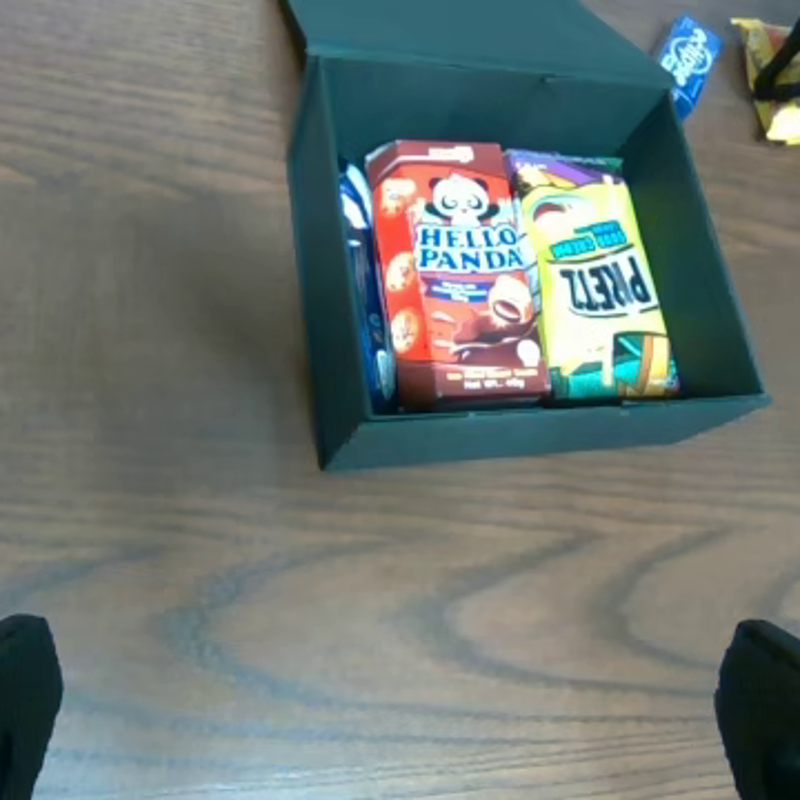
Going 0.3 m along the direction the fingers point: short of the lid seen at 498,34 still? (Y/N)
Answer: Y
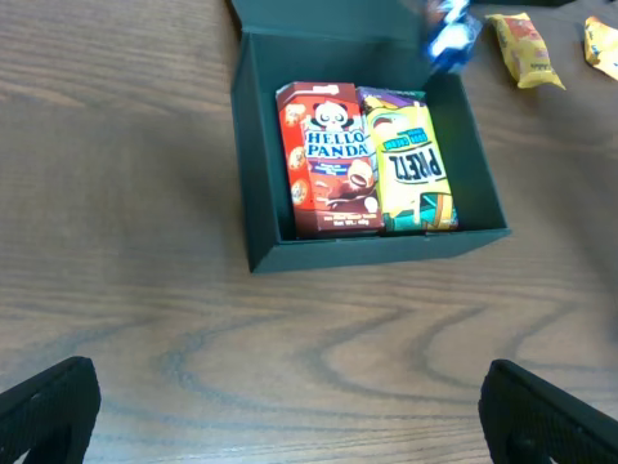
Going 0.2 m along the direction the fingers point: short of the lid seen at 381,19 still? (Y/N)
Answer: Y
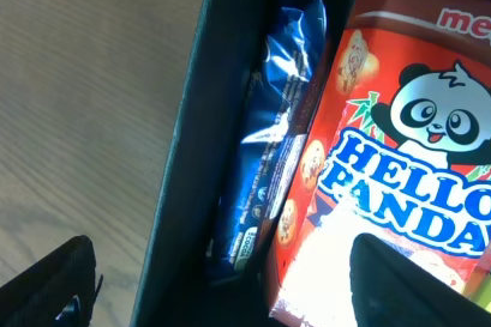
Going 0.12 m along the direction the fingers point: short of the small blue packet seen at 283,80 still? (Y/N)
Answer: N
